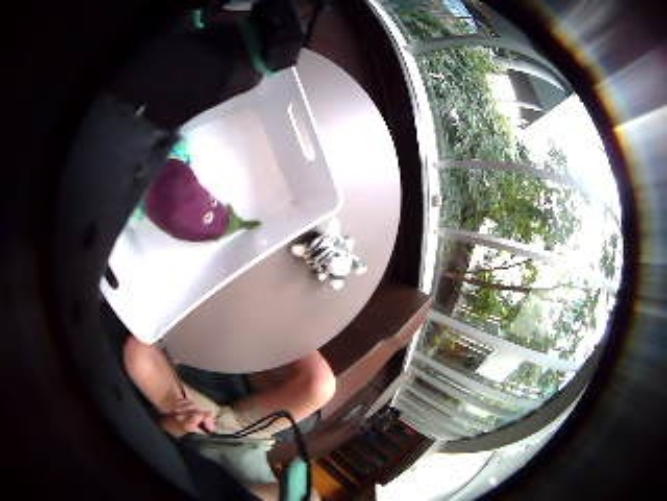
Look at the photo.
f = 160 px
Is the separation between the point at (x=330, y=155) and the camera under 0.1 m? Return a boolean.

false

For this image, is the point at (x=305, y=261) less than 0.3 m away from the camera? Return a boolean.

false

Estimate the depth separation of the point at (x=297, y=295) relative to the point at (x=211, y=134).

I'd say 0.198 m.

